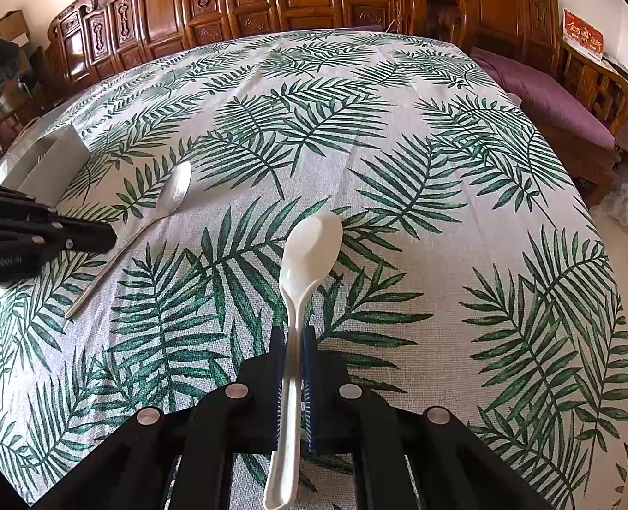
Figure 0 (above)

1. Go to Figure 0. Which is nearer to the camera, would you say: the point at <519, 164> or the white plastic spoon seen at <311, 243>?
the white plastic spoon seen at <311, 243>
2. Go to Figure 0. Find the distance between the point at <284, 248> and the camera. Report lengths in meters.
0.159 m
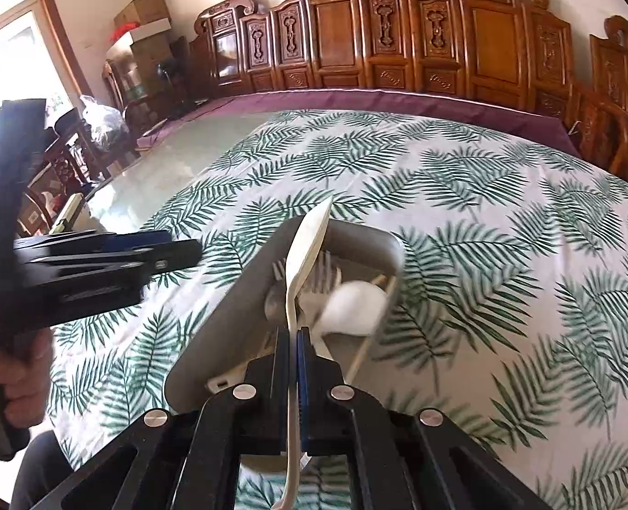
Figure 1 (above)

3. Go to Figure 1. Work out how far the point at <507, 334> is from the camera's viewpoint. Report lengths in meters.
0.204 m
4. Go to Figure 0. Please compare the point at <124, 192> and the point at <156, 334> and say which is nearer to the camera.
the point at <156, 334>
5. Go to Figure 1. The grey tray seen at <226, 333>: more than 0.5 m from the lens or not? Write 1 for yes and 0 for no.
0
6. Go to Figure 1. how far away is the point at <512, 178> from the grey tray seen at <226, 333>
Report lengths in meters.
0.440 m
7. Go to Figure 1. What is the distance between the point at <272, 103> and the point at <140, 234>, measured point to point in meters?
1.159 m
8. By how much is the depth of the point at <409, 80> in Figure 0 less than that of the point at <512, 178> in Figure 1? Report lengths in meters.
0.059 m
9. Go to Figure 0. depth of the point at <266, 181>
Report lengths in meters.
0.191 m
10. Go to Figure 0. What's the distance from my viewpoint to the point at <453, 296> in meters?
0.135 m
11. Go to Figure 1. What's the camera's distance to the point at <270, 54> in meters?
1.219 m
